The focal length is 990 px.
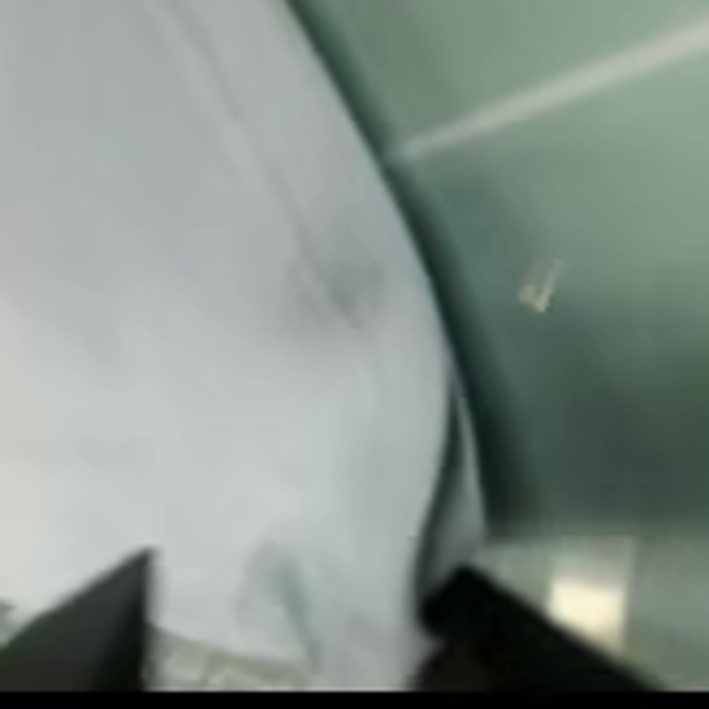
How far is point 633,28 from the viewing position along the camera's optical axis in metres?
0.11

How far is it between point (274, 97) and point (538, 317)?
4.8 centimetres

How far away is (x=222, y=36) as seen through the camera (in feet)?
0.43

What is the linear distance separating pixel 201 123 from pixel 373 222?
29 millimetres

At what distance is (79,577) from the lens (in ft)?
0.92

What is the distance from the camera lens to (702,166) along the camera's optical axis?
0.382ft

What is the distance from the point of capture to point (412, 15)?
120mm

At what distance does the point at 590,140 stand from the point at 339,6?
0.114 feet

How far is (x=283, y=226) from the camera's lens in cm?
14.9

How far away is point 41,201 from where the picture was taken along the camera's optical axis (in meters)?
0.17

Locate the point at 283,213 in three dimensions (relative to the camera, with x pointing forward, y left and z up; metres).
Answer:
(0.147, 0.011, 0.021)

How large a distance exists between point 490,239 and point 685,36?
38 millimetres

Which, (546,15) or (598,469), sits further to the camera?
(598,469)

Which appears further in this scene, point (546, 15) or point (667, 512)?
point (667, 512)

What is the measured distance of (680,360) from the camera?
0.446ft

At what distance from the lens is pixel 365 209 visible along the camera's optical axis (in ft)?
0.46

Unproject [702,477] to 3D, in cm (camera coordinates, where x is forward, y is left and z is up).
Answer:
(14.8, -5.0, -1.8)

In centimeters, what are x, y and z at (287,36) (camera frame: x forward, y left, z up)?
(12.7, 0.9, 4.0)

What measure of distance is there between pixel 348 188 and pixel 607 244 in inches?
1.41
